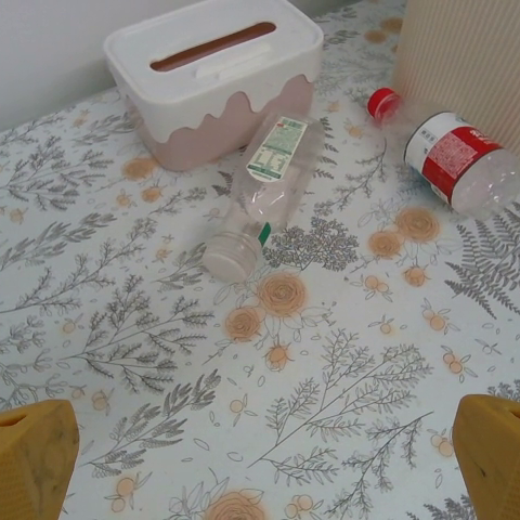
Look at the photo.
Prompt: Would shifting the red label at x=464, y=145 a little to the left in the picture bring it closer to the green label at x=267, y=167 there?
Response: yes

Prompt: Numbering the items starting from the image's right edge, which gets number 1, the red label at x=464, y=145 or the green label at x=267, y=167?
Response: the red label

